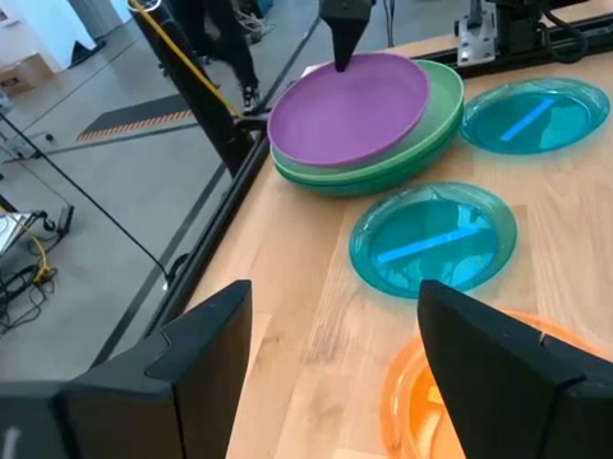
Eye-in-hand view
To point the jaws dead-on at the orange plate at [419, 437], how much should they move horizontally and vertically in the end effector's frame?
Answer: right: 7.4 centimeters, down: 17.9 centimeters
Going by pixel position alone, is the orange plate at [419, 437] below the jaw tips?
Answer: yes
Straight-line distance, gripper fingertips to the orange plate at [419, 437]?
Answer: 23.2 centimeters
